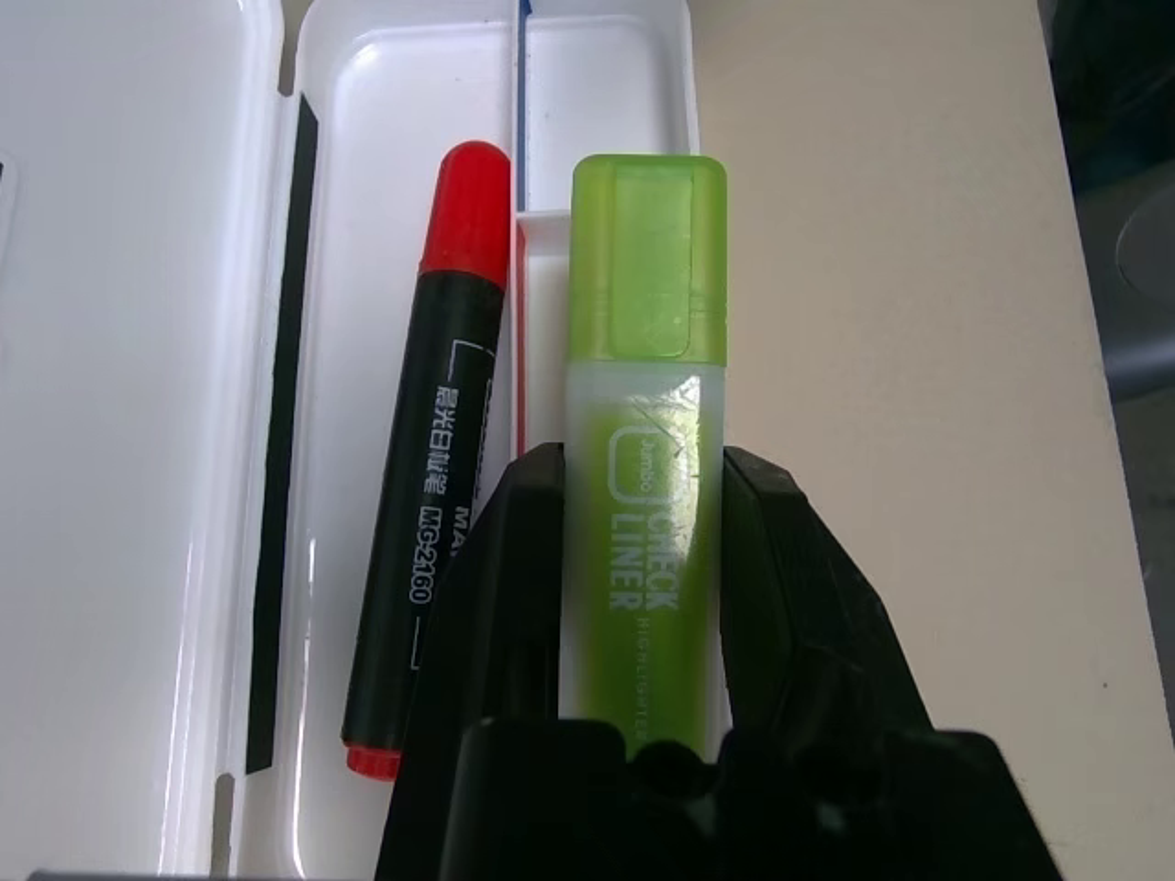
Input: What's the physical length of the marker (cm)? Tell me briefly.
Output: The estimated length of the marker is 12.6 centimetres.
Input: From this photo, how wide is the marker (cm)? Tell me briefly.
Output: To fit around the marker, the fingers should spread 1.8 centimetres.
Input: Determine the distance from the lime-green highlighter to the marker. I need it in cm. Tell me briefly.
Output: From the lime-green highlighter to the marker it is 4.7 centimetres.
